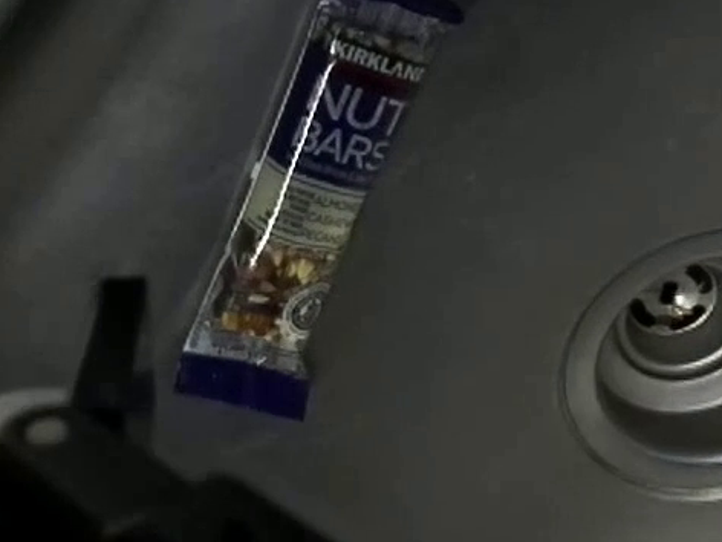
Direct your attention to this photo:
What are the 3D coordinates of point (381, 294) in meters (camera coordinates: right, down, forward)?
(0.006, 0.008, 0.392)

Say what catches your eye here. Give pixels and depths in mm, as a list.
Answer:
- drain (667, 366): 454 mm

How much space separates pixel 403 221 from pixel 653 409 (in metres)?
0.143

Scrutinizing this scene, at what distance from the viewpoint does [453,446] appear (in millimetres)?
429

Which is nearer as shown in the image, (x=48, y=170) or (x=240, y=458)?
(x=48, y=170)

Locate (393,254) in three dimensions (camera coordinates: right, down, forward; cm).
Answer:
(1.0, -0.6, 38.5)

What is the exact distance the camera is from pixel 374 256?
0.383m

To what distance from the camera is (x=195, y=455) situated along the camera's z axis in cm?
40.9

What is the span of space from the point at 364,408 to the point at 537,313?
2.78 inches

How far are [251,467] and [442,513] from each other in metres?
0.079

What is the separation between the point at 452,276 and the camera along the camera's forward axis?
0.393 metres

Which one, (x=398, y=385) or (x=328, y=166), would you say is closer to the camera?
(x=328, y=166)

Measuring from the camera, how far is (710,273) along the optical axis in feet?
1.390

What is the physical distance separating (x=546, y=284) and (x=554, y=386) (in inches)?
1.76

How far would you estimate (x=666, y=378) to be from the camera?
0.456 m

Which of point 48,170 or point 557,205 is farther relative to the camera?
point 557,205

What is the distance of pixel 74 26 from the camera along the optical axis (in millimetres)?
324

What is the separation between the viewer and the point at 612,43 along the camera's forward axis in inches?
14.13
